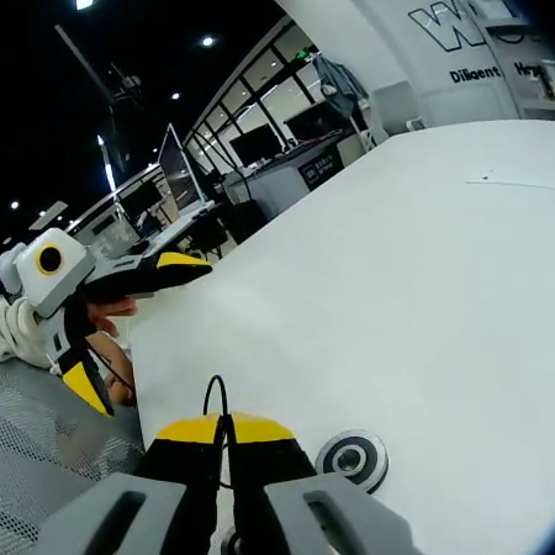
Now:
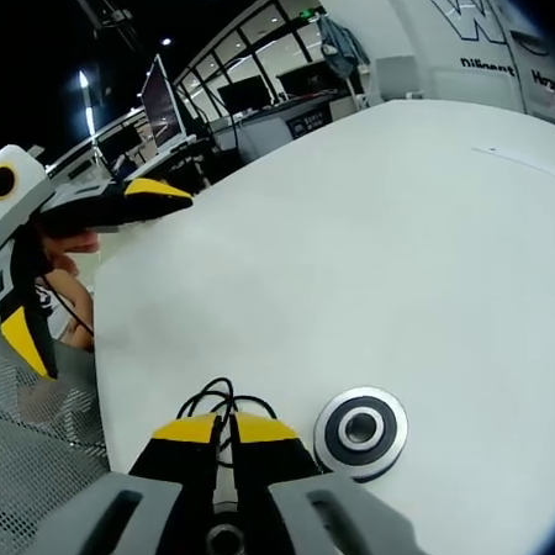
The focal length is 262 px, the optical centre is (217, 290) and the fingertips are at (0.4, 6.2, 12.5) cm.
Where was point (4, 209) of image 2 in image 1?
[54, 282]
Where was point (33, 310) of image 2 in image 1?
[89, 364]
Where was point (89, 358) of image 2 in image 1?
[129, 411]
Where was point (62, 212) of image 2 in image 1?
[103, 283]
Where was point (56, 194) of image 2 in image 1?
[96, 268]
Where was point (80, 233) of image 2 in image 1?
[120, 300]
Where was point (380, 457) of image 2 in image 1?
[364, 480]
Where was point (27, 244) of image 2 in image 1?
[76, 311]
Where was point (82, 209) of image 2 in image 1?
[120, 279]
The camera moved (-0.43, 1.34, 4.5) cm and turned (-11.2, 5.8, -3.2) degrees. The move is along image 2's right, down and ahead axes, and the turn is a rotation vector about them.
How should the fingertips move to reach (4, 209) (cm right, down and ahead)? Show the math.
Same point in image 1: (54, 282)
Lens distortion: too large to triangulate
Depth ≈ 14.1 cm
Right of the camera ≈ -16.1 cm
Down from the camera ≈ -6.1 cm
Offset = (right, down, depth) − fingertips = (-16.1, -6.1, 14.1) − (0.4, 6.2, 12.5) = (-16.5, -12.3, 1.6) cm
Between the fingers? no
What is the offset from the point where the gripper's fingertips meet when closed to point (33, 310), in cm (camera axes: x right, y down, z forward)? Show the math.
Same point in image 1: (89, 364)
Lens distortion: too large to triangulate
Depth ≈ 13.2 cm
Right of the camera ≈ -11.3 cm
Down from the camera ≈ 1.2 cm
Offset = (right, down, depth) − fingertips = (-11.3, 1.2, 13.2) − (0.4, 6.2, 12.5) = (-11.7, -5.0, 0.7) cm
Between the fingers? no
